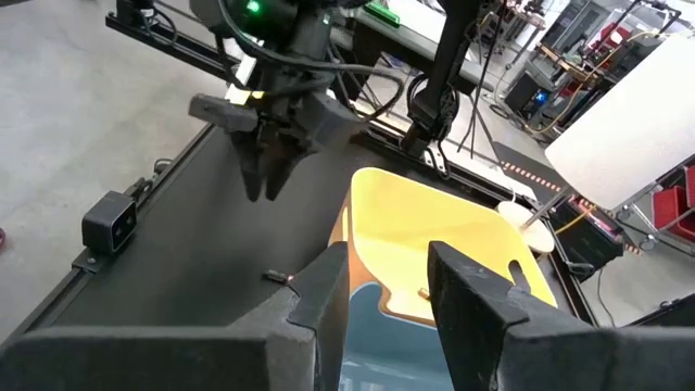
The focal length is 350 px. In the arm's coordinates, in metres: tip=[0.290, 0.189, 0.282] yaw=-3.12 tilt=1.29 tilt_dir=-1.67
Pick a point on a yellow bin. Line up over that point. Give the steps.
Yellow bin: at (399, 215)
Spot straight below the gripper: below the picture
Offset right in the picture ≈ 0.153 m
Offset up in the picture ≈ 0.319 m
Picture right, in the arm's axes = (cos(yaw), sin(yaw)) = (cos(-3.12), sin(-3.12)) = (-1.000, -0.022)
Picture up, in the arm's axes = (-sin(yaw), cos(yaw)) = (0.022, -1.000)
Move = offset right · picture right + offset up · picture up = 0.153 · (-1.000, -0.022) + 0.319 · (0.022, -1.000) = (-0.146, -0.322) m
Target = tip + move = (0.290, 0.189) + (-0.146, -0.322) = (0.144, -0.133) m
Length of the move = √((-0.146)² + (-0.322)²) = 0.354 m
Lined up already (within 0.02 m)? 0.354 ≥ 0.02, so no
